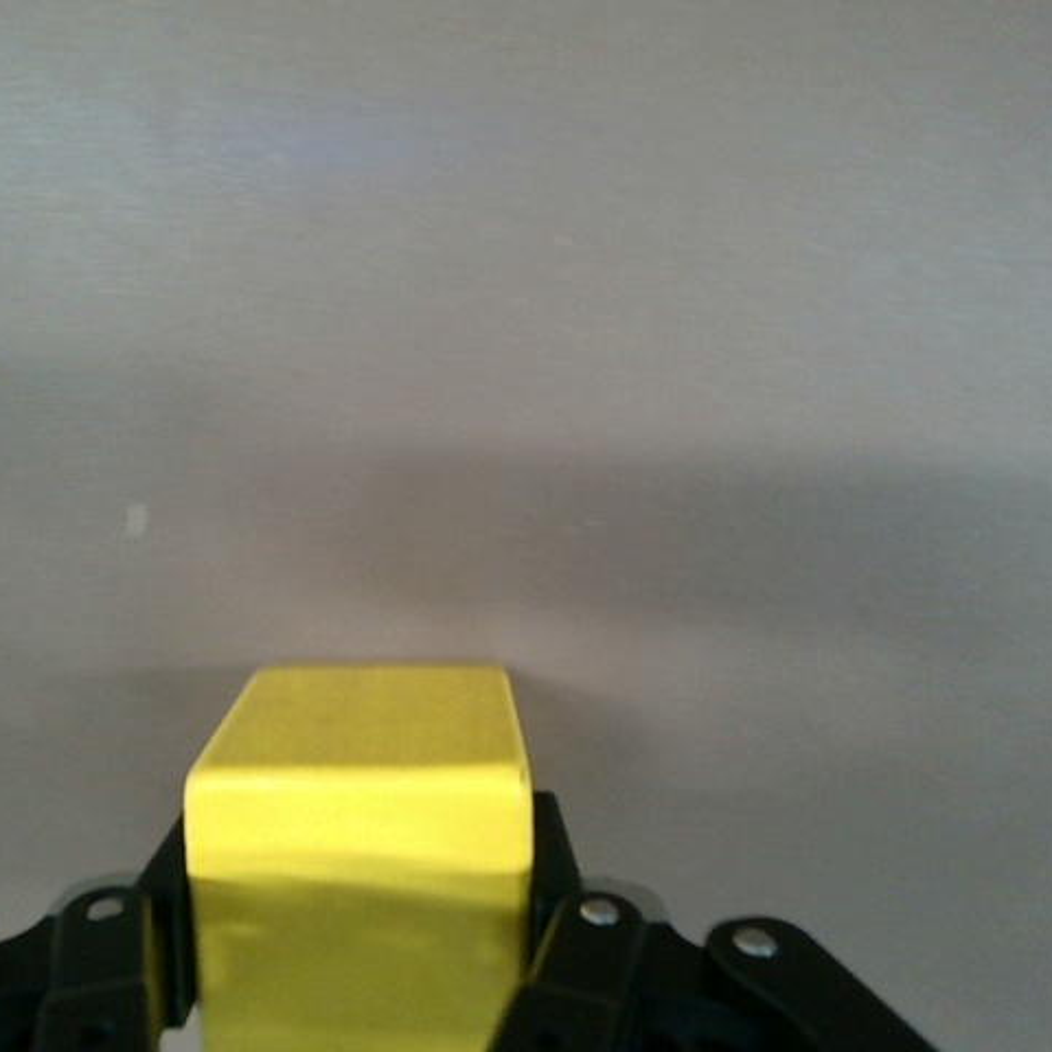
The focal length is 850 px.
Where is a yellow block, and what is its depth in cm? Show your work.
Pixel: (360, 820)
Endpoints: (187, 859), (531, 859)
Span in the image = 531 - 187 = 344 px
Real span ≈ 4.9 cm
Distance from the camera = focal length · real span / span in the image = 850 · 4.9 / 344 = 12.1 cm
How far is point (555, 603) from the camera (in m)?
0.162
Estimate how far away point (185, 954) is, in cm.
12.4
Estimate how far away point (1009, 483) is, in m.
0.155
